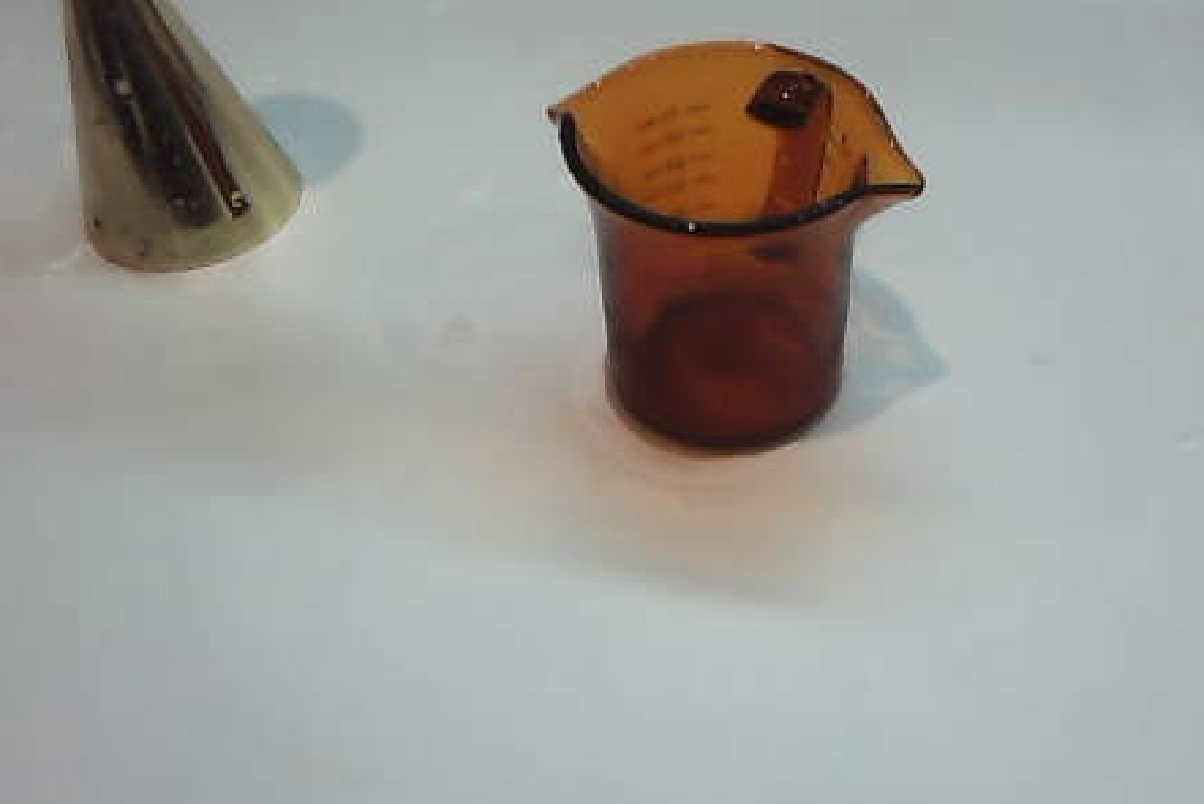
the cup_width (mm) = 53
length estimate for the cup (mm) = 80
estimated depth of the cup (mm) = 212
